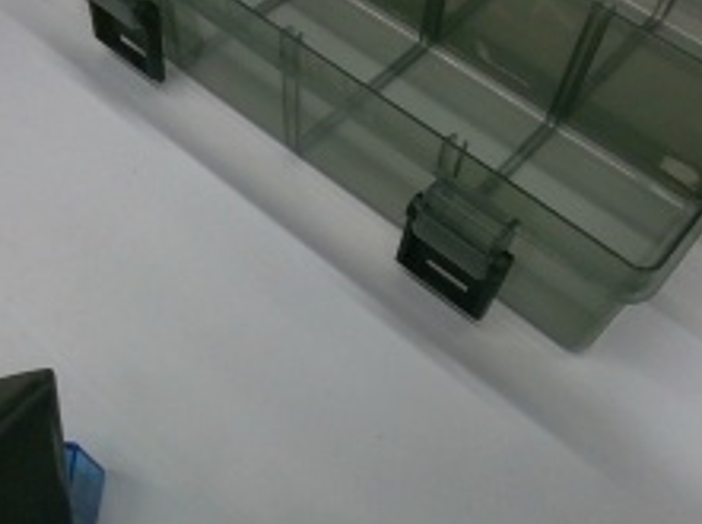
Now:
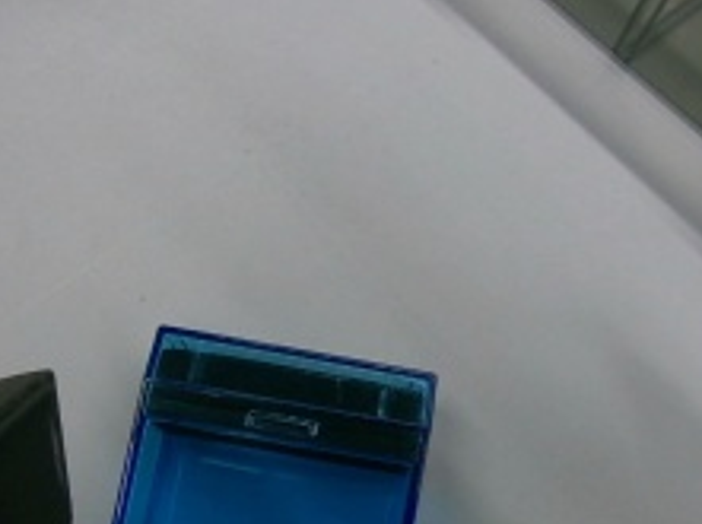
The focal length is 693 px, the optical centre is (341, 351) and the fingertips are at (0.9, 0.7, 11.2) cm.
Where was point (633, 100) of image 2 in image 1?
[308, 184]
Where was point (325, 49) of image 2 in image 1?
[37, 170]
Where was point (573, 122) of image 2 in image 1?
[257, 208]
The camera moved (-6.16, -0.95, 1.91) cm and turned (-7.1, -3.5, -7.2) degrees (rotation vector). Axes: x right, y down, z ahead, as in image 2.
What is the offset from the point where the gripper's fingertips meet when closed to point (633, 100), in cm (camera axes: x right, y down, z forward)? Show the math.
In image 1: (308, 184)
Lens distortion: small
With the camera's turn undone = (308, 184) rotated by (7.1, 3.5, 7.2) degrees = (377, 90)
Parallax in x = 377 - 633 = -256 px
Pixels from centre = 377 - 341 = 36 px
Depth = (focal length * move right - pixels from centre * move ahead) / parallax = (693 * (-6.16) - 36 * 1.91) / (-256) = (-4268.88 - 68.76) / (-256) = -4337.64 / (-256) = 16.9 cm
Right of the camera = (x - centre x) * depth / focal length = (633 - 341) * 16.9 / 693 = 7.1 cm
Down from the camera = (y - centre y) * depth / focal length = (100 - 351) * 16.9 / 693 = -6.1 cm
Offset = (right, down, depth) - fingertips = (7.1, -6.1, 16.9) - (0.9, 0.7, 11.2) = (6.2, -6.8, 5.7) cm
Between the fingers? no
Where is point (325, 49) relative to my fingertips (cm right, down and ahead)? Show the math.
In image 1: (37, 170)
Lens distortion: small
With the camera's turn undone = (37, 170) rotated by (7.1, 3.5, 7.2) degrees = (105, 45)
Parallax in x = 105 - 325 = -220 px
Pixels from centre = 105 - 341 = -236 px
Depth = (focal length * move right - pixels from centre * move ahead) / parallax = (693 * (-6.16) - (-236) * 1.91) / (-220) = (-4268.88 - (-450.76)) / (-220) = -3818.12 / (-220) = 17.4 cm
Right of the camera = (x - centre x) * depth / focal length = (325 - 341) * 17.4 / 693 = -0.4 cm
Down from the camera = (y - centre y) * depth / focal length = (49 - 351) * 17.4 / 693 = -7.6 cm
Offset = (right, down, depth) - fingertips = (-0.4, -7.6, 17.4) - (0.9, 0.7, 11.2) = (-1.3, -8.3, 6.2) cm
Between the fingers? no
